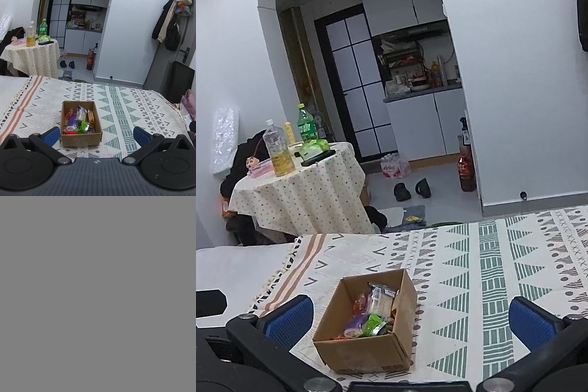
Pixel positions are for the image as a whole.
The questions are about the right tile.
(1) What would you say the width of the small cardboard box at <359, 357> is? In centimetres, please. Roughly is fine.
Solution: Just about 18 cm.
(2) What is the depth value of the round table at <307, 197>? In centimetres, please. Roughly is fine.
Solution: 113 cm.
